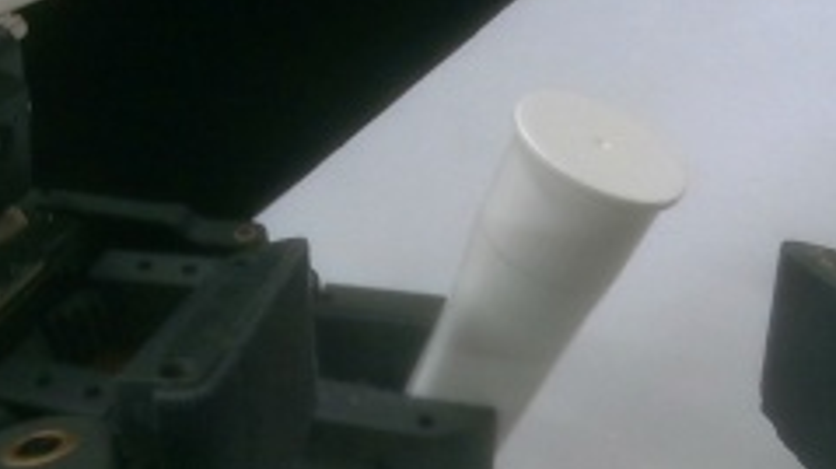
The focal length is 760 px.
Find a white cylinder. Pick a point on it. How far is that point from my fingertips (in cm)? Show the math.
Where the fingertips would meet: at (531, 282), depth ≈ 11.2 cm
White cylinder: at (589, 180), depth ≈ 10.0 cm
Forward = object depth − fingertip depth = 10.0 − 11.2 = -1.2 cm
Right of the fingertips ≈ 0.7 cm
Down from the fingertips ≈ -1.4 cm
Distance = √(forward² + right² + down²) = √((-1.2)² + 0.7² + (-1.4)²) = 2.0 cm
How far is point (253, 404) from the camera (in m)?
0.077
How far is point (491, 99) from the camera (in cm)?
44.4
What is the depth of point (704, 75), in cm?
35.9
